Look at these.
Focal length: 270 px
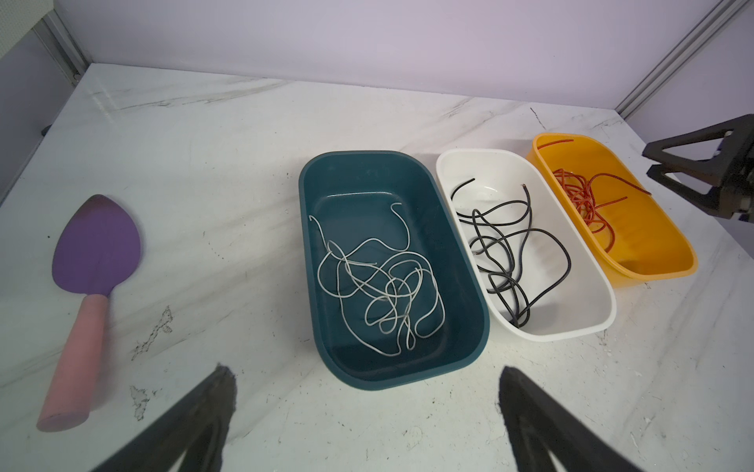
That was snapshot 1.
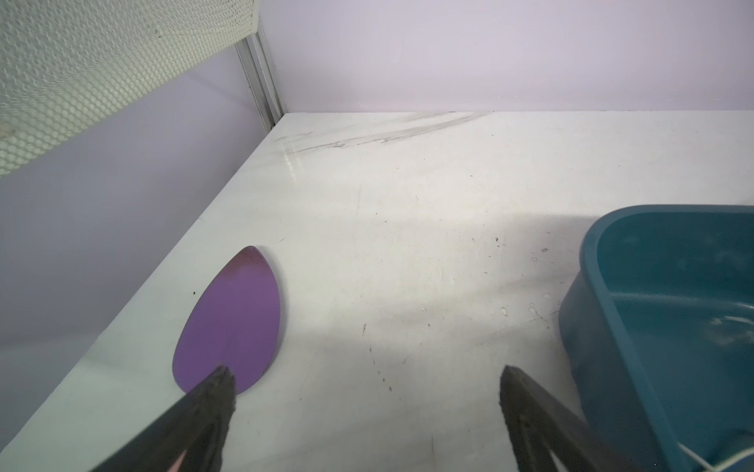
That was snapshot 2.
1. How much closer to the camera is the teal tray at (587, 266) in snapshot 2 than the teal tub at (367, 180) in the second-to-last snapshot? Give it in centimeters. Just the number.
24.0
